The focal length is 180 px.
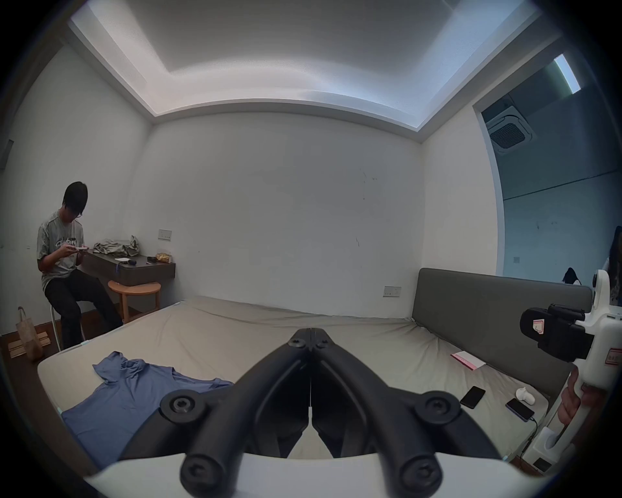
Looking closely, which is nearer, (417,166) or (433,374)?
(433,374)

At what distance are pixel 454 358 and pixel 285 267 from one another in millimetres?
1367

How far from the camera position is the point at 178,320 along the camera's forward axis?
868 millimetres

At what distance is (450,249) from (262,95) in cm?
222.4

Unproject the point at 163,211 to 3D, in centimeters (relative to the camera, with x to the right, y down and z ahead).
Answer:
(-146.7, -38.3, 141.4)

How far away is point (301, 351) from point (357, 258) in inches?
58.39

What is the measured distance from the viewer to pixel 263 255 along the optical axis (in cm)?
146.9

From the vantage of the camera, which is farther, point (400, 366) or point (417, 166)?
point (417, 166)

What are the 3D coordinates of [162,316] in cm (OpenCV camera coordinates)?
(-90.7, 40.7, 83.6)

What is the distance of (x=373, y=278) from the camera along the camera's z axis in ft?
4.980

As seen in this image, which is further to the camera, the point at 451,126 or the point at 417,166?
the point at 417,166

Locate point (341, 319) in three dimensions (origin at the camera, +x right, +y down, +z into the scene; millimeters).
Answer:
(241, 558, 1405)

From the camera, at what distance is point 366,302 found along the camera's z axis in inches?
59.47

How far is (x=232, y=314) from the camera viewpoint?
1164mm

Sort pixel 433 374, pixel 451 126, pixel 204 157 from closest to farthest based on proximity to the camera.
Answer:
pixel 433 374, pixel 451 126, pixel 204 157

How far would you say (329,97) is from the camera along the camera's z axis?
1.420 m

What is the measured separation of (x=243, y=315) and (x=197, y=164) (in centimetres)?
146.2

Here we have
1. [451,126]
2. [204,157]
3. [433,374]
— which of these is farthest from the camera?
[204,157]

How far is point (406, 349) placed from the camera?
35.97 inches

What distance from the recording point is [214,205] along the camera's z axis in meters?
1.451

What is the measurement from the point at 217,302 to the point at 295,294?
65.5 centimetres

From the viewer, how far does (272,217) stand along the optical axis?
58.24 inches

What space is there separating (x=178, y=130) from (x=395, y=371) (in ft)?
9.244
